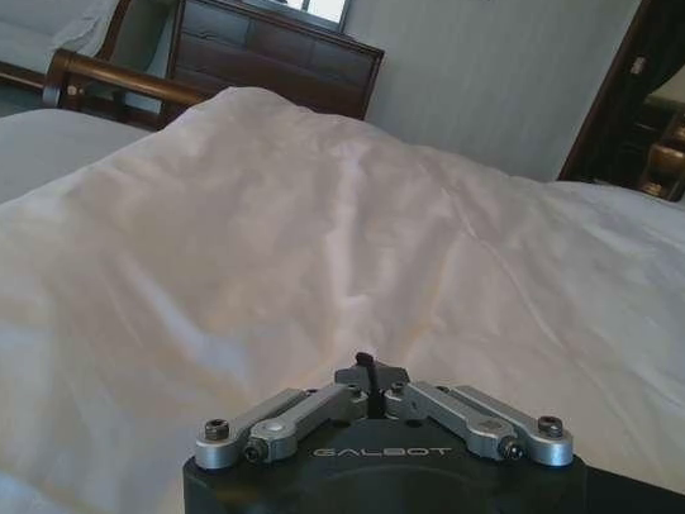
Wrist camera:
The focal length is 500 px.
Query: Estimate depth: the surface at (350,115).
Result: 293.7 centimeters or so.
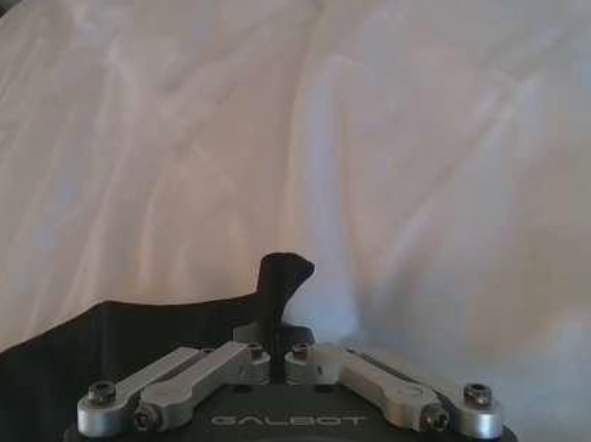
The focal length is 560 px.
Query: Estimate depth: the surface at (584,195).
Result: 20.0 centimeters or so.
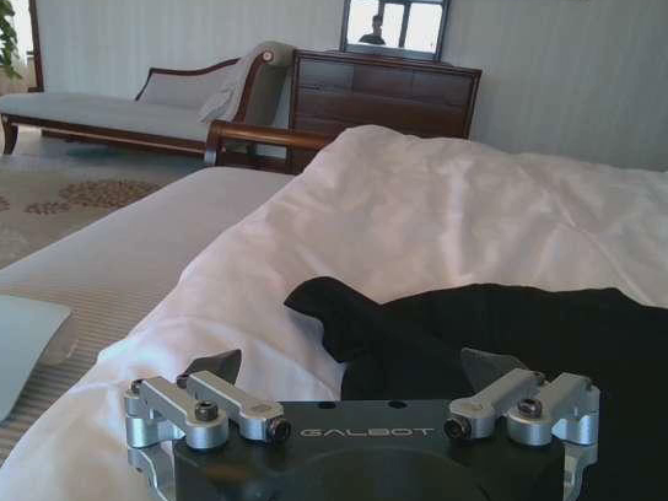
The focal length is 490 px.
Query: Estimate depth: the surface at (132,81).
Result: 365.5 centimeters or so.
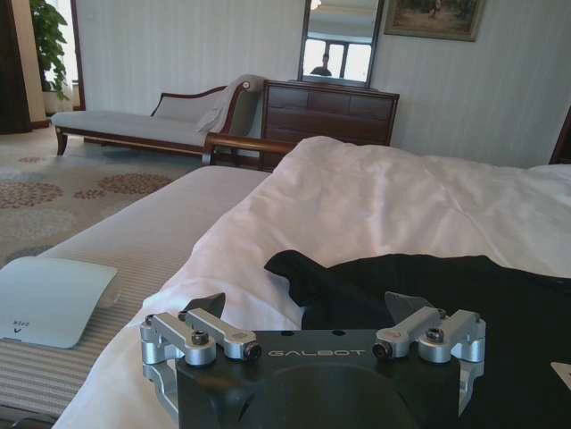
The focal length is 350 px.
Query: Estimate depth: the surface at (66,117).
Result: 316.0 centimeters or so.
